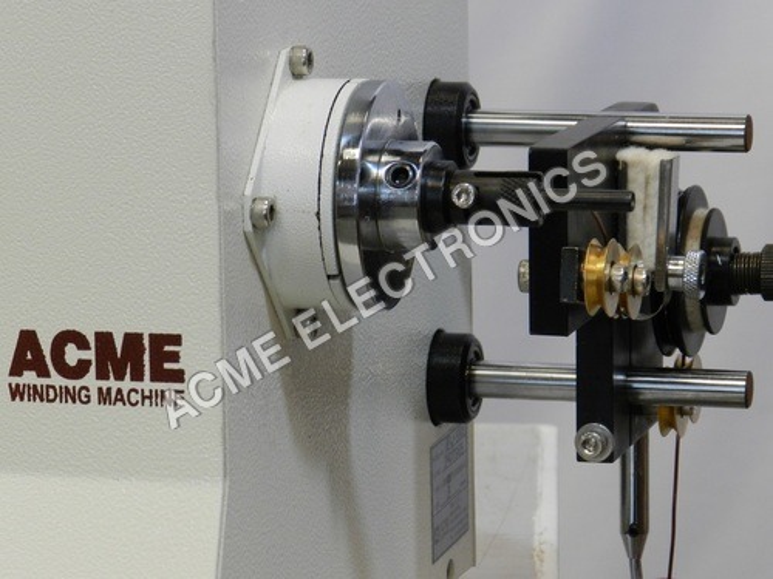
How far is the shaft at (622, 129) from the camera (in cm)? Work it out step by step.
Edge pixels: (465, 128), (752, 133)
True span ≈ 9.1 cm
Apparent span = √((752 - 465)² + (133 - 128)²) = 287 px
Focal length ≈ 3590 px
Distance = focal length × true span / apparent span = 3590 × 9.1 / 287 = 113.8 cm
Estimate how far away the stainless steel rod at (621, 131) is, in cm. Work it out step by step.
Edge pixels: (465, 128), (753, 133)
True span ≈ 9.1 cm
Apparent span = √((753 - 465)² + (133 - 128)²) = 288 px
Distance = focal length × true span / apparent span = 3590 × 9.1 / 288 = 113.4 cm
